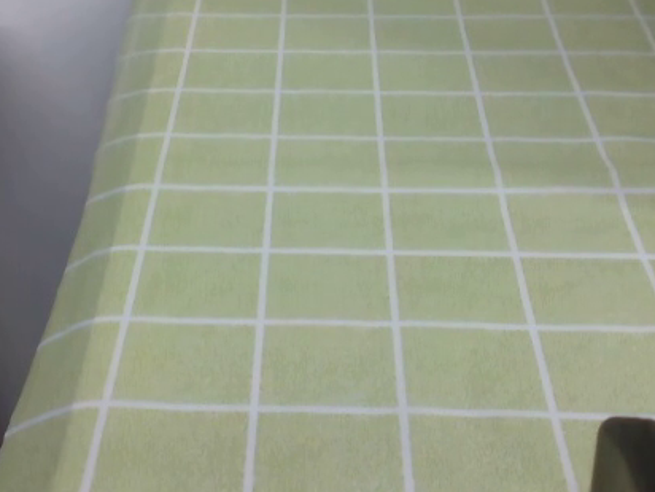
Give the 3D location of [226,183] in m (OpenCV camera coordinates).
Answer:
(-0.043, -0.026, 0.407)

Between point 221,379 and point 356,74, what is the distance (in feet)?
0.70

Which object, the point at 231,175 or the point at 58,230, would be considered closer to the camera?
the point at 231,175

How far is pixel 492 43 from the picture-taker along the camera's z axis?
50.8cm

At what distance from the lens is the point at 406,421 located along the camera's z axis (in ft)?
1.02

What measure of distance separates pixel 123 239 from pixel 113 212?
0.061 feet

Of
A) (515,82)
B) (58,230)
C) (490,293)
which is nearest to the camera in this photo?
(490,293)

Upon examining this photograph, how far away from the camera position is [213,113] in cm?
44.9

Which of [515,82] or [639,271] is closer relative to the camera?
[639,271]

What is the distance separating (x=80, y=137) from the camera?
632 mm

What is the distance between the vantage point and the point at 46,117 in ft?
2.03

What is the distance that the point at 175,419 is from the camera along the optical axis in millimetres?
307

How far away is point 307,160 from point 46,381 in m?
0.16

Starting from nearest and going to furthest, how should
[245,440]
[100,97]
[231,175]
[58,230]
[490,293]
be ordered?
[245,440]
[490,293]
[231,175]
[100,97]
[58,230]

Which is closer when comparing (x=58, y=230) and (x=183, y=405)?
(x=183, y=405)

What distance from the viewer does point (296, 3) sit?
539 mm

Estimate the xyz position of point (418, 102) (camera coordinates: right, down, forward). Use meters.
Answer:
(0.043, -0.068, 0.461)

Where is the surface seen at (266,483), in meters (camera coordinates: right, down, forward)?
(-0.018, 0.071, 0.290)

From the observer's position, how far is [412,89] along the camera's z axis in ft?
1.54

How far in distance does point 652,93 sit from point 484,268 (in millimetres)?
163

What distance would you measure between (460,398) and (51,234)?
0.44m

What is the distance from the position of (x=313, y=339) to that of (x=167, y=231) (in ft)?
0.27

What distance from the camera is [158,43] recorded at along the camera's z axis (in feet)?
1.64
